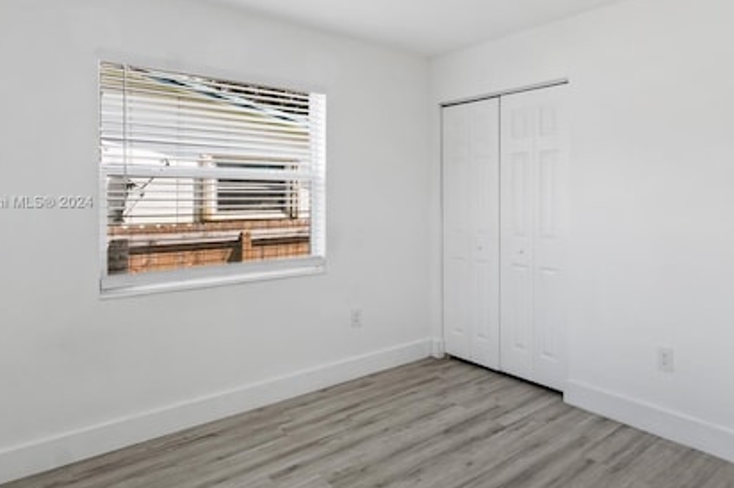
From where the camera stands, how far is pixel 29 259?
2827mm

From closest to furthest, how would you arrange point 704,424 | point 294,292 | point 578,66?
point 704,424 → point 578,66 → point 294,292

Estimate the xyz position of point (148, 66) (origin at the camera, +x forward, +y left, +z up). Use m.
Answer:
(3.03, 1.24, 1.03)

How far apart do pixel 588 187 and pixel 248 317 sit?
238 cm

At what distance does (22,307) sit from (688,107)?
3655 millimetres

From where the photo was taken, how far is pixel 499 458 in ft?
8.85

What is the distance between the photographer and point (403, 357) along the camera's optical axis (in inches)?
167

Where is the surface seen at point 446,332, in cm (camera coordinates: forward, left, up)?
(437, -71, -75)

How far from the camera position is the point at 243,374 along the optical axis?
3.50 m

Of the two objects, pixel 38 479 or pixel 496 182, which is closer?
pixel 38 479

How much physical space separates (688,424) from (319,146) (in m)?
2.95

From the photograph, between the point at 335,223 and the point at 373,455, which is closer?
the point at 373,455

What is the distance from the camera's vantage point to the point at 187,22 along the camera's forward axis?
3.11 meters

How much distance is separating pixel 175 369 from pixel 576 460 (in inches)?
92.2

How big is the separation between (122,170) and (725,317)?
3.41m

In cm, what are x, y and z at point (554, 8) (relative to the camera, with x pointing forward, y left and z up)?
(297, -120, 151)

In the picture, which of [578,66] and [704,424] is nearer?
[704,424]

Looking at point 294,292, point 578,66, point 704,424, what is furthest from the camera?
point 294,292

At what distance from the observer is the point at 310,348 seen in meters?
3.77

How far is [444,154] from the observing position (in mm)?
4255

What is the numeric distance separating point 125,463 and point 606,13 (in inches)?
148

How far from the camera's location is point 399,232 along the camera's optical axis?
4.19m

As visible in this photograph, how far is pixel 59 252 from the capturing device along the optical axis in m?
2.89
